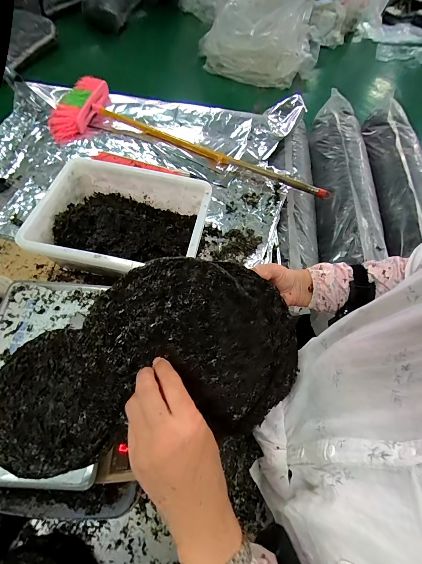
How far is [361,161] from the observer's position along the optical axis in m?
0.92

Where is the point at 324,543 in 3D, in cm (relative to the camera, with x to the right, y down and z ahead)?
(9.0, 20.8, 21.3)

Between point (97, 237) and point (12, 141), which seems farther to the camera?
point (12, 141)

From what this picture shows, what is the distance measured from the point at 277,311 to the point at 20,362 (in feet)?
1.37

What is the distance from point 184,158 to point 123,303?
0.70 m

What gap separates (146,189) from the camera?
69.5 centimetres

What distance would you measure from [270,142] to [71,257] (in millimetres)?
749

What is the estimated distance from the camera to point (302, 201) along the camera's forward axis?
0.85 m

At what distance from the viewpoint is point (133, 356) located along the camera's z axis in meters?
0.28

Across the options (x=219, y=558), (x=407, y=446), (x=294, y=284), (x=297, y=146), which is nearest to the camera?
(x=407, y=446)

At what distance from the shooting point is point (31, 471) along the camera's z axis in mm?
378

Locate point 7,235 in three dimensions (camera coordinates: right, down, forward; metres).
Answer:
(-0.521, -0.120, 0.681)

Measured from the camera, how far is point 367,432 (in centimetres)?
21.5

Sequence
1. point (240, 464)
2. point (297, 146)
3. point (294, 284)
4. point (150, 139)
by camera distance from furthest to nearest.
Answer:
point (297, 146), point (150, 139), point (240, 464), point (294, 284)

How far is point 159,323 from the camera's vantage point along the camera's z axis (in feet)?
0.95

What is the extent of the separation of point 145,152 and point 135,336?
72.6 centimetres

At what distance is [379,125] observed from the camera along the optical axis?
1.11m

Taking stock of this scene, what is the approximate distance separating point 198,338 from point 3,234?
67.0 centimetres

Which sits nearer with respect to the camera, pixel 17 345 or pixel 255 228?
pixel 17 345

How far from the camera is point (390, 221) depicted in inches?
35.31

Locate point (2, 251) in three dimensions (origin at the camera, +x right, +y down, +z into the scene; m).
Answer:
(-0.520, -0.076, 0.664)

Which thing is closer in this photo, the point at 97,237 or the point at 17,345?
the point at 17,345

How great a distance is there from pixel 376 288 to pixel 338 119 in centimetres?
94.7
